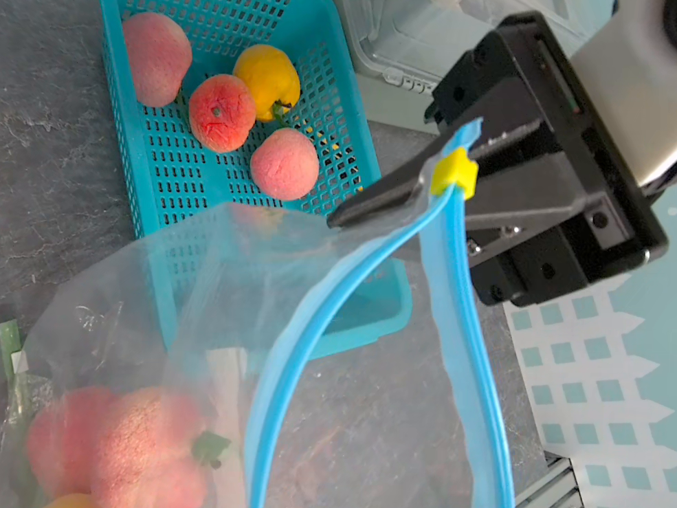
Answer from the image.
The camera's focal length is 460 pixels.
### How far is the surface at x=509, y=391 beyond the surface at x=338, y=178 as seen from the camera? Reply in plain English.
Approximately 213 mm.

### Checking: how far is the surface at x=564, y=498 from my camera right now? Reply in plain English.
The surface at x=564, y=498 sits about 765 mm away.

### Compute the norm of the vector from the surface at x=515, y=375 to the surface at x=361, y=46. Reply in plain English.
I get 517 mm.

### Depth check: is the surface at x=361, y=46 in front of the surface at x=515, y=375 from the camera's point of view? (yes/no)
Yes

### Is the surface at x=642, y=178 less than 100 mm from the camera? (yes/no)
No

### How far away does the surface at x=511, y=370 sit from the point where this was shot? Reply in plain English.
Roughly 764 mm.

